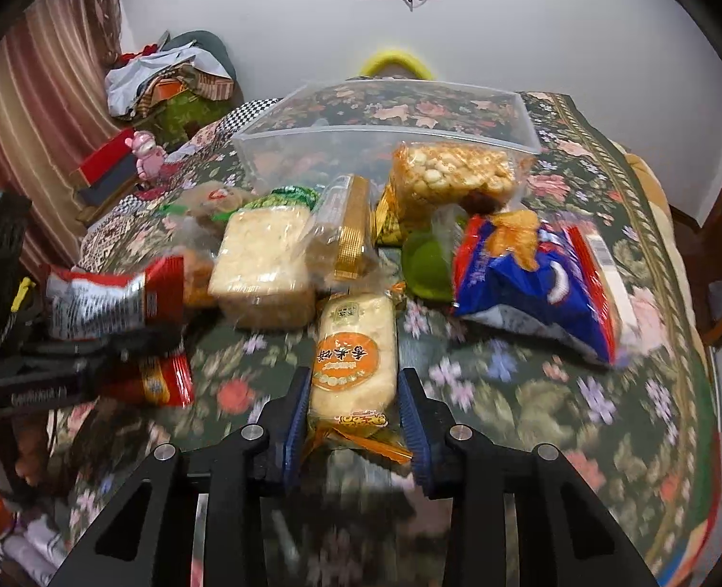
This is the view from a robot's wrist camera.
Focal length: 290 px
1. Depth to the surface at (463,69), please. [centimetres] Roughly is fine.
101 centimetres
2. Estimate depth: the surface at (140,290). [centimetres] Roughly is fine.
12 centimetres
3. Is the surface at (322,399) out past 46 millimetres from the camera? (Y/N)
Y
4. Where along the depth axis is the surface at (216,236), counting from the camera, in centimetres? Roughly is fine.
24 centimetres
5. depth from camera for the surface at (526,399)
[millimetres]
119 millimetres
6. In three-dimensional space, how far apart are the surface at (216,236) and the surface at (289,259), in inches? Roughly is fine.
5 inches
